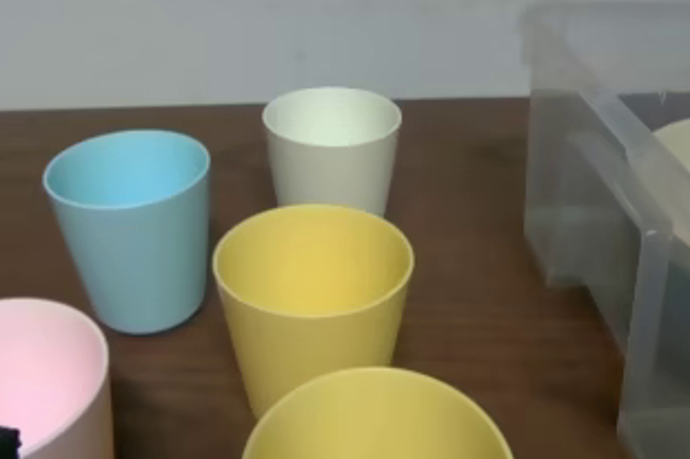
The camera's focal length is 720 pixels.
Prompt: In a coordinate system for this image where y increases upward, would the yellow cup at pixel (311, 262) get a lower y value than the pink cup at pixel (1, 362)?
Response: No.

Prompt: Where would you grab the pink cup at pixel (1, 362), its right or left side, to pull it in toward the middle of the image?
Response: Right.

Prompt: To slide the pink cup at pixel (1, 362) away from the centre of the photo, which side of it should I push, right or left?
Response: Right.

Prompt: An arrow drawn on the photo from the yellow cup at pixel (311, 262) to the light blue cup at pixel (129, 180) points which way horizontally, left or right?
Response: Left.

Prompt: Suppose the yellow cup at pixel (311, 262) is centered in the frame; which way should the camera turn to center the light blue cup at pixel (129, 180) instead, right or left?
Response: Left.

